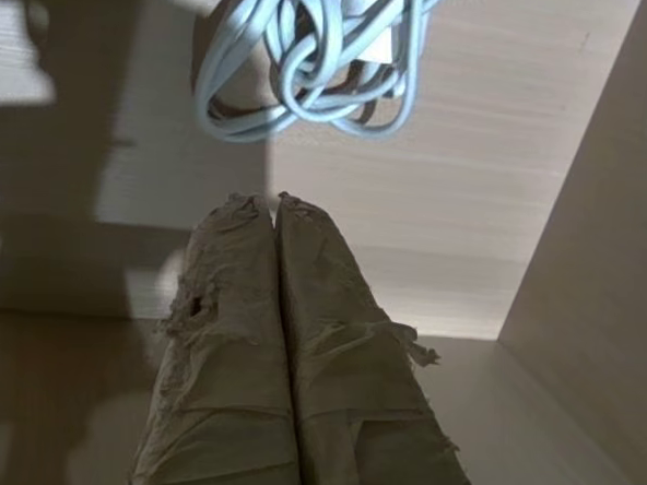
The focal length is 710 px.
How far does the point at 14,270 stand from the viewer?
29.8 cm

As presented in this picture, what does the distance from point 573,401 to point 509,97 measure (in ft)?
0.477

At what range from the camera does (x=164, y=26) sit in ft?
0.894

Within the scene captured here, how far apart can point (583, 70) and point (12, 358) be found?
280 millimetres

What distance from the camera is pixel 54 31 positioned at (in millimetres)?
260

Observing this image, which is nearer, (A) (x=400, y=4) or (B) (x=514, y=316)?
(A) (x=400, y=4)

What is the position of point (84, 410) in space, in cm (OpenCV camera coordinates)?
(-9.5, 6.6, 26.7)

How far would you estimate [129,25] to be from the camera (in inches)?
10.55

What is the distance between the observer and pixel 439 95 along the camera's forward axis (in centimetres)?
32.3

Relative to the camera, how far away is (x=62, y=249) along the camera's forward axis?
0.301 metres

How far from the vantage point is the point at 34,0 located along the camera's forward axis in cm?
25.3

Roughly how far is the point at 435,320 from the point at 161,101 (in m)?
0.188

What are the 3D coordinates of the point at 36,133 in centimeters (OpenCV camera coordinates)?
(-11.8, -4.5, 27.5)

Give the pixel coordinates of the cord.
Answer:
[321, 30]

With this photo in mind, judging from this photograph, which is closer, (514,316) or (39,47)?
(39,47)

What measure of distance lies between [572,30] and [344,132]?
10.7 cm

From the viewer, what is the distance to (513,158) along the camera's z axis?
1.147 feet
